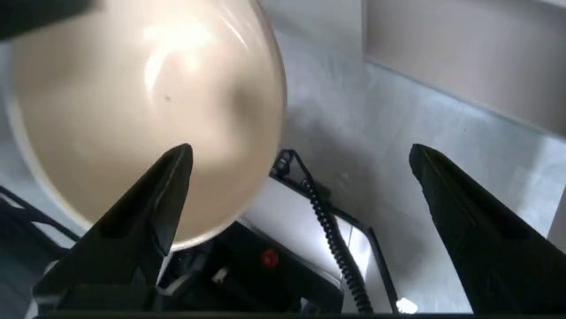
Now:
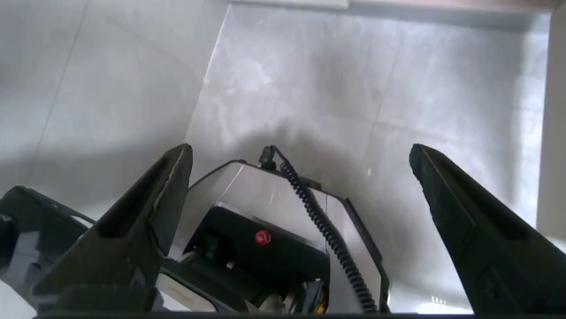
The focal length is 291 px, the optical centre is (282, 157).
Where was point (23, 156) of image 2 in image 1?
out of view
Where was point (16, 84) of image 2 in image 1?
out of view
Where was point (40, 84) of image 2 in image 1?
out of view
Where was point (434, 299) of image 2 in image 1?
out of view
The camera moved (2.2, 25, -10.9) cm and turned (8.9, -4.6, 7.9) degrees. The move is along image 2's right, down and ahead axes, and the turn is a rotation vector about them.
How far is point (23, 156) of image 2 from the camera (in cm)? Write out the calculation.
In image 1: out of view, so can't triangulate
Depth ≈ 59.1 cm
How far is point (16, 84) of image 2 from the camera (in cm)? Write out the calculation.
In image 1: out of view, so can't triangulate
Depth ≈ 54.2 cm
